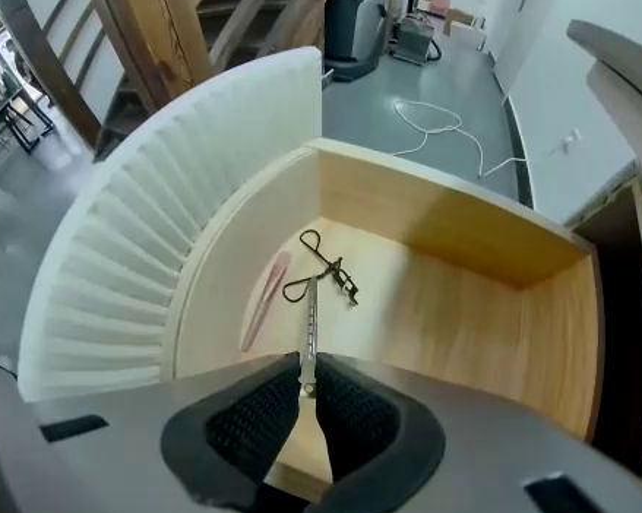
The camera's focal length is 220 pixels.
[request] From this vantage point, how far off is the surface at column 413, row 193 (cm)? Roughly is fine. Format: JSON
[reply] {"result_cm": 18}
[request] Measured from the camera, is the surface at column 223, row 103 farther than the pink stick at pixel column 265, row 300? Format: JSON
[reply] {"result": false}
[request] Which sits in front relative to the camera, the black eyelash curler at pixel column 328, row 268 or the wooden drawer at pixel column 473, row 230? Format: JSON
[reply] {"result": "wooden drawer"}
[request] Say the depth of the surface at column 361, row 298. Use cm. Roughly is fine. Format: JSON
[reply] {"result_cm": 22}
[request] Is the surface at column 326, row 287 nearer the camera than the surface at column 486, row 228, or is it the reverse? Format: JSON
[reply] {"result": "surface at column 486, row 228"}
